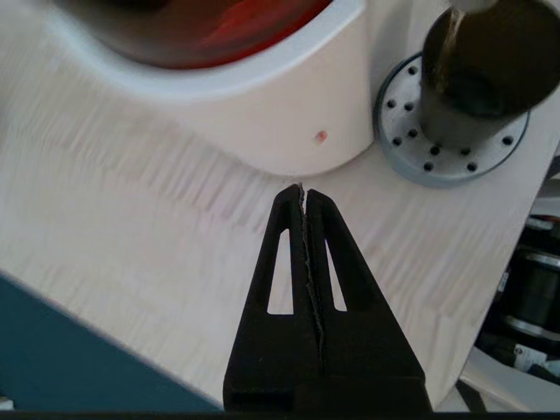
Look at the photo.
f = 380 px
Operator: please estimate depth for the point at (524, 88)
Use meters.
Robot: ~0.223 meters
Operator: Report the depth value at the point at (107, 353). Use meters.
Robot: ~0.767 meters
Operator: For this image, determine the depth of the point at (417, 318). Use meters.
Robot: ~0.369 meters
Operator: How far does the camera sit from the point at (80, 345), in meters?
Robot: ~0.786 meters
Operator: Which of the point at (536, 377) or the point at (14, 163) is the shorter distance from the camera?
Robot: the point at (14, 163)
Operator: I want to know how far the point at (214, 286) is from the camera. Use meters.
Robot: ~0.421 meters
